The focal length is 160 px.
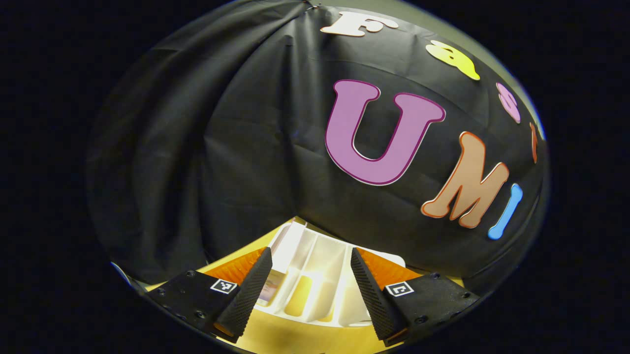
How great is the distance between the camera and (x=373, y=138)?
0.399 meters

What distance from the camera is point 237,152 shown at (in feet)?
1.593

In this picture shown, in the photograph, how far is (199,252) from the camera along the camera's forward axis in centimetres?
45.8

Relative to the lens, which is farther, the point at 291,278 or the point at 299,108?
the point at 299,108

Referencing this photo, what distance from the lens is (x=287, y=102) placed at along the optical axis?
45.0cm

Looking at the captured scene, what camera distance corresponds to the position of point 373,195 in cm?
44.5

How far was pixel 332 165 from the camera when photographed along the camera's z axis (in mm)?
485

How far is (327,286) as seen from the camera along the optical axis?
35.2 centimetres

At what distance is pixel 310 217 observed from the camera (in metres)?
0.612

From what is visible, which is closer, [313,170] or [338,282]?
[338,282]

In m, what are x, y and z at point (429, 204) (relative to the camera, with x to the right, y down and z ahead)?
(0.333, 0.080, 0.365)

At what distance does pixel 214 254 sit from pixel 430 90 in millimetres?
1105

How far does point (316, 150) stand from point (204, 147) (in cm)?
38.1

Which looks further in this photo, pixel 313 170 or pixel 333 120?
pixel 313 170

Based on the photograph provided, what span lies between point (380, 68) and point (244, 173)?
1.994 feet

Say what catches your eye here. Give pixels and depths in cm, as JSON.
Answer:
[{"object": "white bookshelf", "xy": [315, 275], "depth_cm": 37.6}]

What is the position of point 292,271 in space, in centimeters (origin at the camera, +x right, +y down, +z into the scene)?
(-6.5, 29.2, 37.2)

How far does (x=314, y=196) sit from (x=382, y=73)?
0.519 metres
